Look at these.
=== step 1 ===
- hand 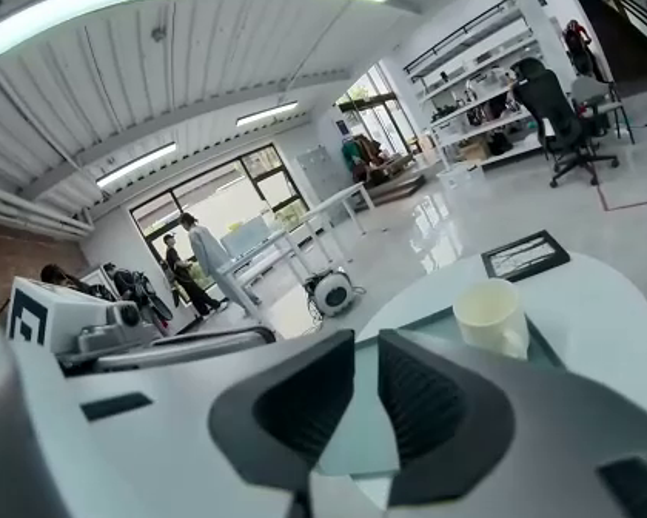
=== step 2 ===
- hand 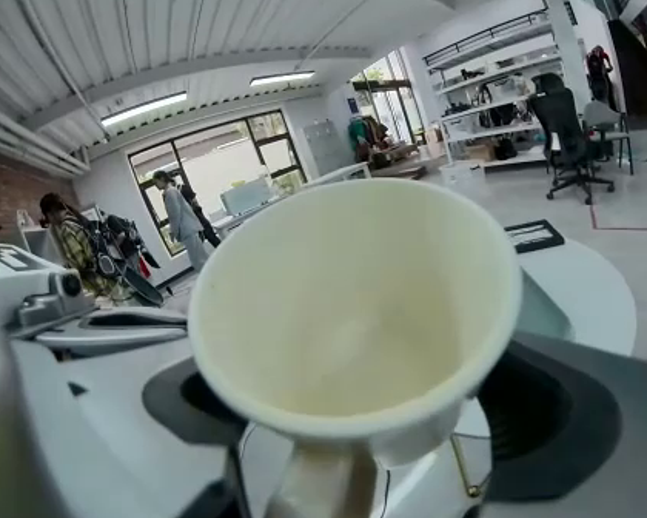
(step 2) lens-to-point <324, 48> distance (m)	3.06
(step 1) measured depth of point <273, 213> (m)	5.21
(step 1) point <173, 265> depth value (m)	4.38
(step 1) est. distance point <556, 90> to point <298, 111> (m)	5.05
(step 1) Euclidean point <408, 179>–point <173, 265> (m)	5.01
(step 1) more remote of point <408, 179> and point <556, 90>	point <408, 179>
